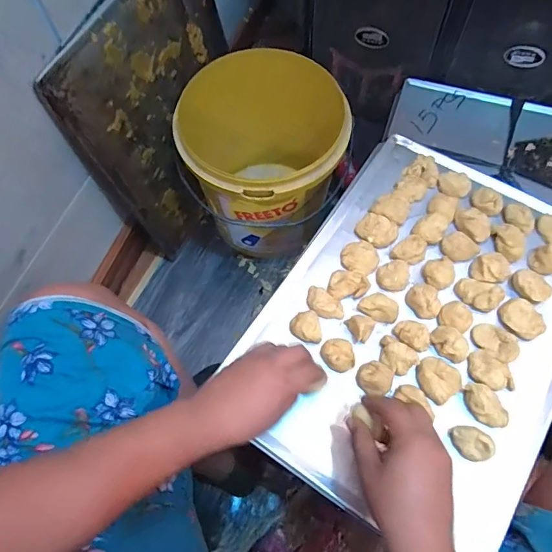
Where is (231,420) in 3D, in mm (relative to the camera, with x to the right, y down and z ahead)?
(-39, 125, 366)

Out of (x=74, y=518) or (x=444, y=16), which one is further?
(x=444, y=16)

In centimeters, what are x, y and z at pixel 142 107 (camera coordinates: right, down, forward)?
(-21.7, -27.4, 68.6)

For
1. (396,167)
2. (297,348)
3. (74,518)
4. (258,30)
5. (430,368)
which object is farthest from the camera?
(258,30)

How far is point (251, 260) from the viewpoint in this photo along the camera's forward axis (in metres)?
0.907

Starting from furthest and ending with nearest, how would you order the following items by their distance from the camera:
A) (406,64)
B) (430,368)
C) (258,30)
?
(258,30)
(406,64)
(430,368)

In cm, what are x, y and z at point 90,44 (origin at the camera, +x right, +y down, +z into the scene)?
(-24.6, -30.7, 56.0)

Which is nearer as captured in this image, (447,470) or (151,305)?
(447,470)

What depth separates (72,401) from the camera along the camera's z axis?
1.323 feet

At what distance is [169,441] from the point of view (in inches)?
14.13

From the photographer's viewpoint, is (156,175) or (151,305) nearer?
(156,175)

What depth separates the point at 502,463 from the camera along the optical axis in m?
0.429

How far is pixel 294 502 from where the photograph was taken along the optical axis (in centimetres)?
69.7

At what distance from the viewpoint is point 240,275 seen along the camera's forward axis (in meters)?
0.897

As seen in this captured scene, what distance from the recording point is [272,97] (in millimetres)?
797

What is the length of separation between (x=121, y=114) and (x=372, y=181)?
39.5cm

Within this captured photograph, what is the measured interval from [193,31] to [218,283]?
46.7 cm

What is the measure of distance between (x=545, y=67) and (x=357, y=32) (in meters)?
0.359

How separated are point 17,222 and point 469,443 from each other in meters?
0.619

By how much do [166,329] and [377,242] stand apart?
0.495 m

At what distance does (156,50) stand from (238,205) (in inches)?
10.73

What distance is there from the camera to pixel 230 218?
29.97 inches

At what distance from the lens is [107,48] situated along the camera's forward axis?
586 mm
